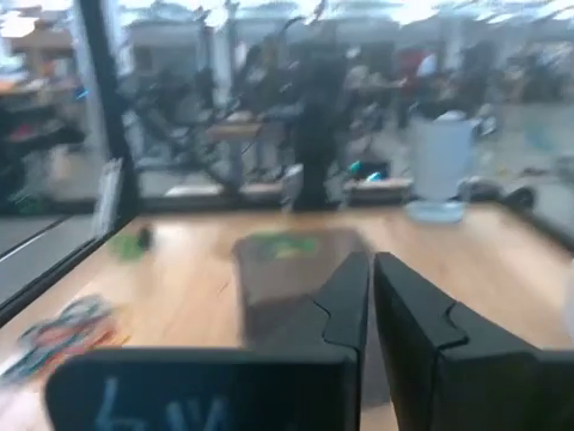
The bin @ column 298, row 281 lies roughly 34.7 centimeters from the fingertips.
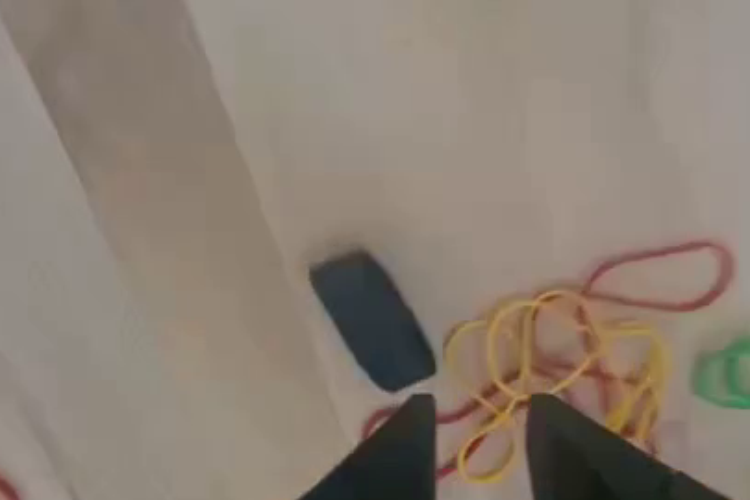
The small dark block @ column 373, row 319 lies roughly 10.3 centimeters from the fingertips.
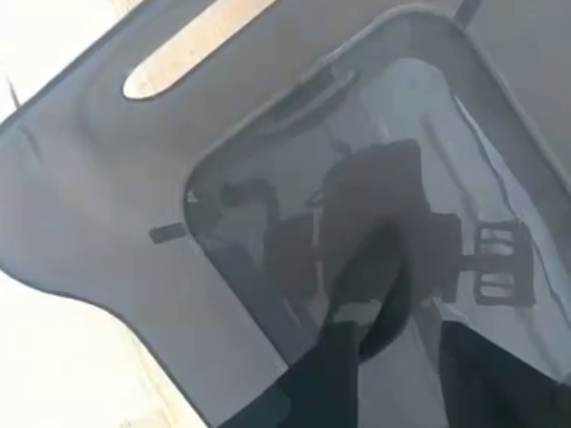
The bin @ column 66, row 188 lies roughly 13.6 centimeters from the fingertips.
